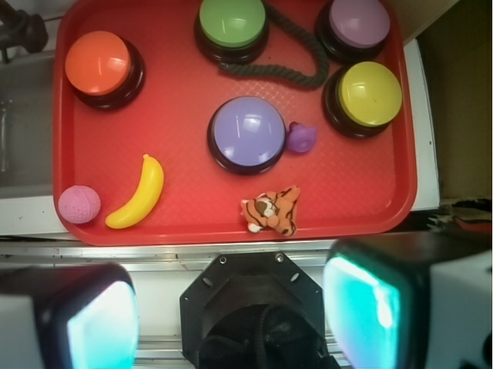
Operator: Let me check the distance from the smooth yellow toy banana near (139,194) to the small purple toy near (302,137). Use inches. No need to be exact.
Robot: 7 inches
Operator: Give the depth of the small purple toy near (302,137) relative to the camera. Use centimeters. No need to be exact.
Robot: 27 centimeters
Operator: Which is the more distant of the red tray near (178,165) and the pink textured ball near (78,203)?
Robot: the red tray
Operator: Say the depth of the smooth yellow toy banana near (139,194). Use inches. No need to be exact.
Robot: 10 inches
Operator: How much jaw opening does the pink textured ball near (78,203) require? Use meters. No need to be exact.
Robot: 0.04 meters
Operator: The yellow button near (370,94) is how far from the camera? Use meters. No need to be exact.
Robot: 0.27 meters
